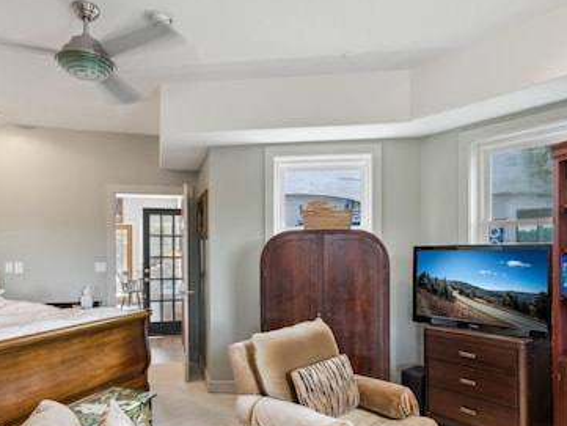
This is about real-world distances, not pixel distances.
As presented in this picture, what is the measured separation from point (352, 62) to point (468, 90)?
87 cm

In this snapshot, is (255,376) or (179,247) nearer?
(255,376)

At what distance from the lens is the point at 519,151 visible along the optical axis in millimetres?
3333

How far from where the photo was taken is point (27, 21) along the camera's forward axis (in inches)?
99.0

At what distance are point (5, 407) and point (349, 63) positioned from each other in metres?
3.32

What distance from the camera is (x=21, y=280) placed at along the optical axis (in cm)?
451

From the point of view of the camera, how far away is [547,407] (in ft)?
9.01

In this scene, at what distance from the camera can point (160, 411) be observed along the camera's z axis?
3352 mm

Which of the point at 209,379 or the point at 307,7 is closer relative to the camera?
the point at 307,7

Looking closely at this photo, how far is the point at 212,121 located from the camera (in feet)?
11.6

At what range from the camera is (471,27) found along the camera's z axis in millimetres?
2791

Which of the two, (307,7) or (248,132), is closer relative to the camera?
(307,7)

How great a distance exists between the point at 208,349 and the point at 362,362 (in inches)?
63.8

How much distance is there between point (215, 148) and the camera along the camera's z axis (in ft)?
13.1

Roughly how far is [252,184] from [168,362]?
2676mm

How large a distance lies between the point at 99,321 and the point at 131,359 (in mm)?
525

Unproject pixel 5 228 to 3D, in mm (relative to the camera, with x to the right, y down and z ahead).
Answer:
(-3178, 194, 4486)

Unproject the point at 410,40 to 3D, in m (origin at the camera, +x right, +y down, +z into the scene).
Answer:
(0.87, -1.17, 2.94)

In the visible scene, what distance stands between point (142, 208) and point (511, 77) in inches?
233

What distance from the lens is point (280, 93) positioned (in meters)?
3.51

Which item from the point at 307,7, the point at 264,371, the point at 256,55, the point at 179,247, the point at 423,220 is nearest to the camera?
the point at 264,371

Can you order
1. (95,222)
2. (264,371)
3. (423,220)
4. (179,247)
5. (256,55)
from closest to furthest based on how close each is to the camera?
1. (264,371)
2. (256,55)
3. (423,220)
4. (95,222)
5. (179,247)

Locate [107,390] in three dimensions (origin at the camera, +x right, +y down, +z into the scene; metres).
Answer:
(-1.35, 1.36, 2.91)
